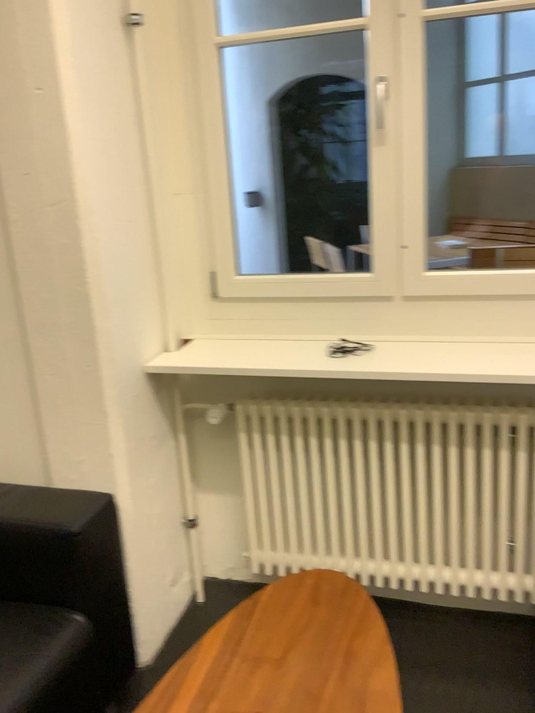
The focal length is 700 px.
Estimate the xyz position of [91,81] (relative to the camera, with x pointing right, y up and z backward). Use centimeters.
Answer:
(-44, 69, -175)

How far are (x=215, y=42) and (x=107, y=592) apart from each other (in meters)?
1.65

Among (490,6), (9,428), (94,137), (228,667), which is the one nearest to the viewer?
(228,667)

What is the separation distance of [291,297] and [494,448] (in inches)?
30.7

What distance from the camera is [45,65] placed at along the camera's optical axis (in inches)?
67.8

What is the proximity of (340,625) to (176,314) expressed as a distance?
1100mm

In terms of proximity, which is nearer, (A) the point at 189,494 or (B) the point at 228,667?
(B) the point at 228,667

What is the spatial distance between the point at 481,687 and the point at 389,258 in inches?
49.5

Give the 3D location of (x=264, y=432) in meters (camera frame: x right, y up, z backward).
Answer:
(-0.01, -0.24, -2.22)

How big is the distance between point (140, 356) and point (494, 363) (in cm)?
98

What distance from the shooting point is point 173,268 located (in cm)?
221

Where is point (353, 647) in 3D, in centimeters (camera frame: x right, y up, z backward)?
(19, -65, -157)

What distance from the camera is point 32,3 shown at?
1.69m

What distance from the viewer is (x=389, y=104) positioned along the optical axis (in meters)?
2.00

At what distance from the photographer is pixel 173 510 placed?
87.9 inches

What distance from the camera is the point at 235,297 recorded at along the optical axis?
7.65ft

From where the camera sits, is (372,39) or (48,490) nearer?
(48,490)

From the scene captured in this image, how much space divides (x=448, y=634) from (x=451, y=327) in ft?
3.15

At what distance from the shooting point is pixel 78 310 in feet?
6.19

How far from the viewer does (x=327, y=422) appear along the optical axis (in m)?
2.14

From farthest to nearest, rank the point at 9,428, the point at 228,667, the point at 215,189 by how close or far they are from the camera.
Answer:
the point at 215,189
the point at 9,428
the point at 228,667

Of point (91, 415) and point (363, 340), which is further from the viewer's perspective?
point (363, 340)

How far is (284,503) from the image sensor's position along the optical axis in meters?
2.26
